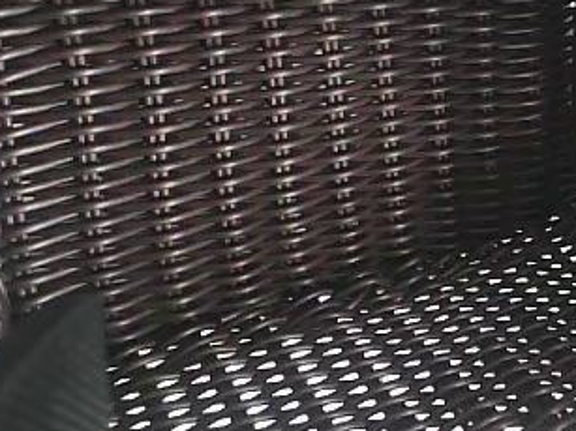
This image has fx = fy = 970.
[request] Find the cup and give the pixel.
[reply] I don't see the cup anywhere in the frame.
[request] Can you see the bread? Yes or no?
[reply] no
